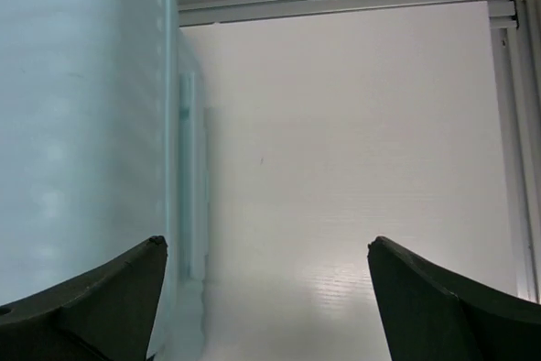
(1) Along the gripper's pointing direction, how far is the fingertip plane from the aluminium rail at <514, 151>? Reply in plain English.
Solution: The aluminium rail at <514, 151>: 8.2 inches.
(2) What's the depth of the luggage at <67, 133> in this frame? Reply in plain English.
Solution: Close to 9.0 inches.
(3) Which way, and how far, should the hand shift sideways to be centered on the aluminium rail at <514, 151>? Reply in plain English.
Solution: About 10.6 inches to the right, I think.
(4) How far do I shift left or right to line up with the luggage at <67, 133>? Reply in plain English.
Solution: 5.1 inches to the left, roughly.
